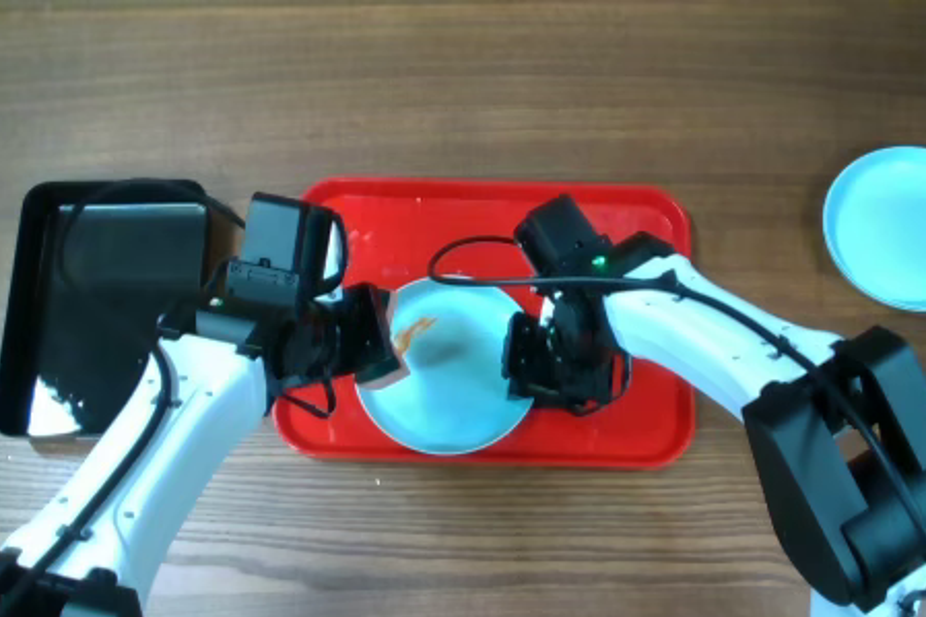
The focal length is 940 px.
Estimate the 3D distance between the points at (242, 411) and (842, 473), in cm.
33.7
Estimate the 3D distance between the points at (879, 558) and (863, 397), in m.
0.091
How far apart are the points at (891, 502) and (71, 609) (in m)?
0.401
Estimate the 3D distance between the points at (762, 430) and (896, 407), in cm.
7.3
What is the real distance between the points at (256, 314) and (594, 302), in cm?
23.0
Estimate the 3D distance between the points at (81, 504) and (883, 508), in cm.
40.4
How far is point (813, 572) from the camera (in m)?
0.517
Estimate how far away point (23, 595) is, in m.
0.441
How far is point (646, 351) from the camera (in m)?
0.639
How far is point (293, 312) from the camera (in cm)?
61.2
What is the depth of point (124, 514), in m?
0.457
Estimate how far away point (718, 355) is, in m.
0.545
